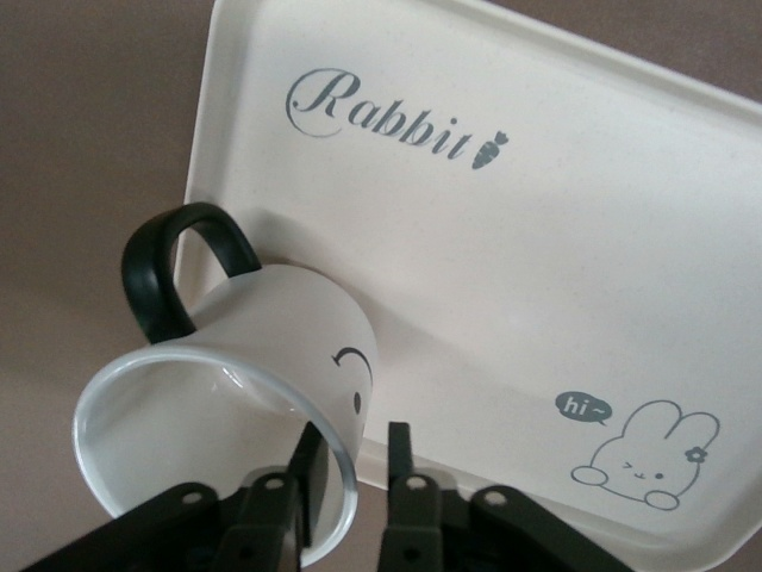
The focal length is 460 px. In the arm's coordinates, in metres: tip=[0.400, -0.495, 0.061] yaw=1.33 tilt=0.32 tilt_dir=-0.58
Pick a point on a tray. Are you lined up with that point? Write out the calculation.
Tray: at (532, 201)
Where the gripper would land: (355, 465)
Gap right in the image: about 0.066 m
Gap up in the image: about 0.081 m
Image right, in the arm's axes = (cos(yaw), sin(yaw)) = (cos(1.33), sin(1.33)) = (0.238, 0.971)
Image up, in the arm's axes = (-sin(yaw), cos(yaw)) = (-0.971, 0.238)
Move = gap right * image right + gap up * image up = 0.066 * (0.238, 0.971) + 0.081 * (-0.971, 0.238) = (-0.063, 0.083) m
Goal = tip + move = (0.400, -0.495) + (-0.063, 0.083) = (0.337, -0.412) m
Length of the move = sqrt((-0.063)^2 + 0.083^2) = 0.104 m
Lined up (within 0.02 m)? 0.104 >= 0.02, so no
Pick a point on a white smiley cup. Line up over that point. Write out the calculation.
White smiley cup: at (210, 405)
Where the gripper would land: (355, 465)
Gap right in the image: about -0.069 m
Gap up in the image: about 0.000 m
Image right, in the arm's axes = (cos(yaw), sin(yaw)) = (cos(1.33), sin(1.33)) = (0.238, 0.971)
Image up, in the arm's axes = (-sin(yaw), cos(yaw)) = (-0.971, 0.238)
Move = gap right * image right + gap up * image up = -0.069 * (0.238, 0.971) + 0.000 * (-0.971, 0.238) = (-0.016, -0.067) m
Goal = tip + move = (0.400, -0.495) + (-0.016, -0.067) = (0.384, -0.562) m
Length of the move = sqrt((-0.016)^2 + (-0.067)^2) = 0.069 m
Lined up to begin with (within 0.02 m)? 0.069 >= 0.02, so no
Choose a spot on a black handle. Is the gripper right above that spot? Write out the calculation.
Black handle: at (160, 312)
Where the gripper would land: (355, 465)
Gap right in the image: about -0.056 m
Gap up in the image: about 0.063 m
Image right, in the arm's axes = (cos(yaw), sin(yaw)) = (cos(1.33), sin(1.33)) = (0.238, 0.971)
Image up, in the arm's axes = (-sin(yaw), cos(yaw)) = (-0.971, 0.238)
Move = gap right * image right + gap up * image up = -0.056 * (0.238, 0.971) + 0.063 * (-0.971, 0.238) = (-0.075, -0.039) m
Goal = tip + move = (0.400, -0.495) + (-0.075, -0.039) = (0.325, -0.534) m
Length of the move = sqrt((-0.075)^2 + (-0.039)^2) = 0.085 m
Lined up (within 0.02 m)? 0.085 >= 0.02, so no
